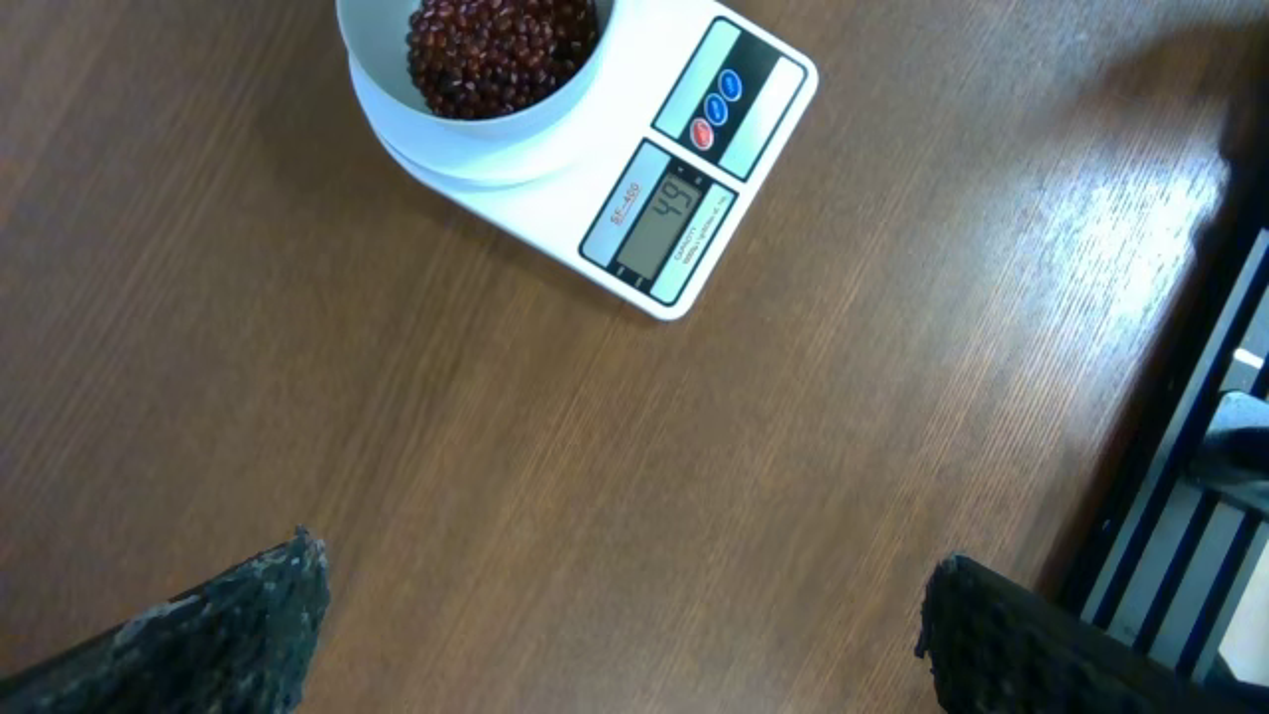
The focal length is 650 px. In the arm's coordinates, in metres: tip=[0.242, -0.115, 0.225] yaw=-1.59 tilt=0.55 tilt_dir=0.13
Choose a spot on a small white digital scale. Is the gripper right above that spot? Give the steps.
Small white digital scale: at (623, 189)
Spot straight below the gripper: (673, 466)
Error right in the image ≈ -0.025 m
Error up in the image ≈ 0.138 m
Image right, in the arm's axes = (cos(yaw), sin(yaw)) = (cos(-1.59), sin(-1.59)) = (-0.019, -1.000)
Image up, in the arm's axes = (-sin(yaw), cos(yaw)) = (1.000, -0.019)
Move = error right × image right + error up × image up = -0.025 × (-0.019, -1.000) + 0.138 × (1.000, -0.019) = (0.138, 0.022) m
Goal = tip + move = (0.242, -0.115) + (0.138, 0.022) = (0.380, -0.093) m
Distance to move = √(0.138² + 0.022²) = 0.140 m
Lined up (within 0.02 m)? 0.140 ≥ 0.02, so no
